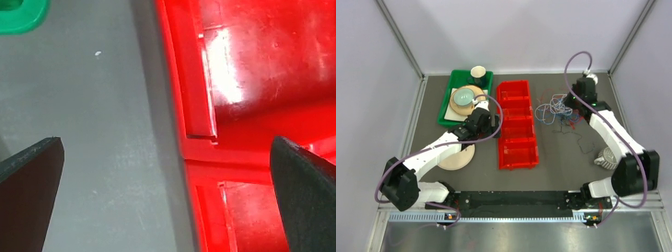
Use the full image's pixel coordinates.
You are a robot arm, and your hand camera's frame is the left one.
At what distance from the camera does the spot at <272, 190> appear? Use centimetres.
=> 28.7 centimetres from the camera.
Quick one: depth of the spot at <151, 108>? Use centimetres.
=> Estimated at 25.7 centimetres.
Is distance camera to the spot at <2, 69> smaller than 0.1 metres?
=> Nope.
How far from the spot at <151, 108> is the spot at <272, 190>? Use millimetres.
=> approx 117 millimetres
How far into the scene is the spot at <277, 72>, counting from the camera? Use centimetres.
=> I'd say 27.1 centimetres.
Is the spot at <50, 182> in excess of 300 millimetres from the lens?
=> Nope.
